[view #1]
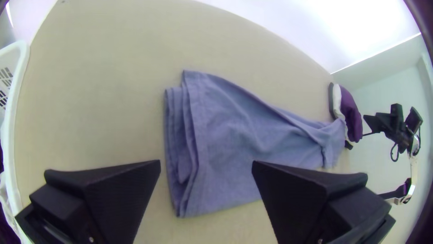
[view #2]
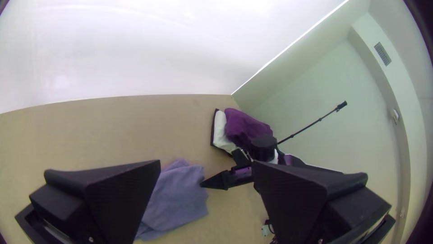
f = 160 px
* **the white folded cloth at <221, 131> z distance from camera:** 58 centimetres
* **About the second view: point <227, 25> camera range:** 53 centimetres
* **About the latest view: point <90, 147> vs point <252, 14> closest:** point <90, 147>
